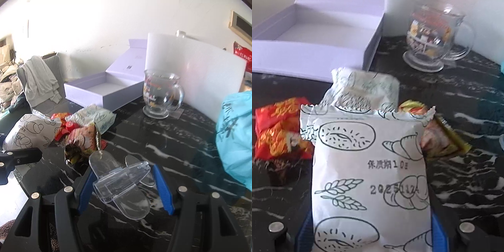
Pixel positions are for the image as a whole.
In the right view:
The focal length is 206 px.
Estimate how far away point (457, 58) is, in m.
0.40
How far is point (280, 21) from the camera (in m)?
0.37
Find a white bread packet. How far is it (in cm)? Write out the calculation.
Position in the image: (370, 184)
Opposite edges: (311, 190), (428, 189)
Size in the image = √((428 − 311)² + (190 − 189)²) = 117 px
Physical size ≈ 5.3 cm
Distance = focal length × physical size / size in the image = 206 × 5.3 / 117 = 9.3 cm
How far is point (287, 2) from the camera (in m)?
0.62
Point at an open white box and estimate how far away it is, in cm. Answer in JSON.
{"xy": [312, 47], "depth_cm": 25.9}
